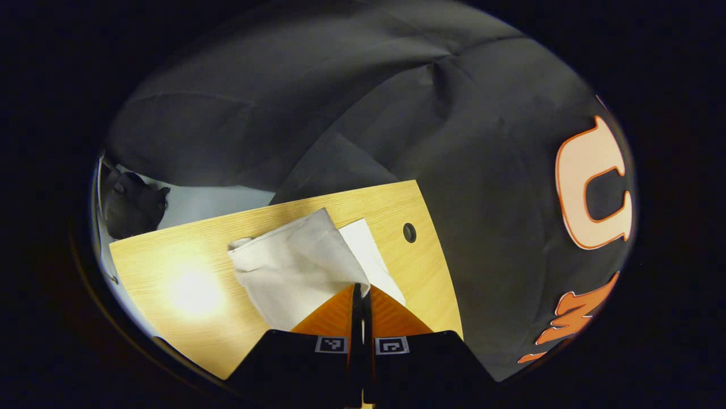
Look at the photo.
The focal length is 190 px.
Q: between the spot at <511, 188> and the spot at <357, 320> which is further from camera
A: The spot at <511, 188> is further.
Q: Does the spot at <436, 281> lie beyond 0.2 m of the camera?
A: yes
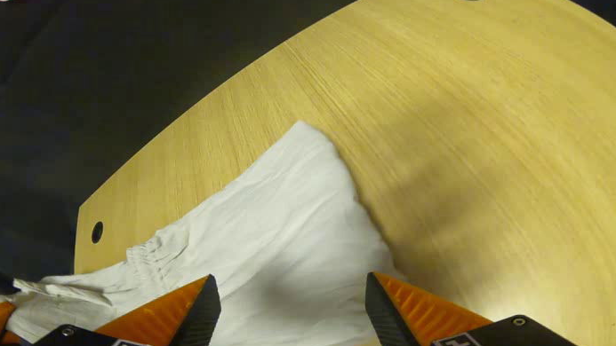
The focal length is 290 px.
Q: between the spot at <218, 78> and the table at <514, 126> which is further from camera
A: The spot at <218, 78> is further.
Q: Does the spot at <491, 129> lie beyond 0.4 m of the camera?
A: no
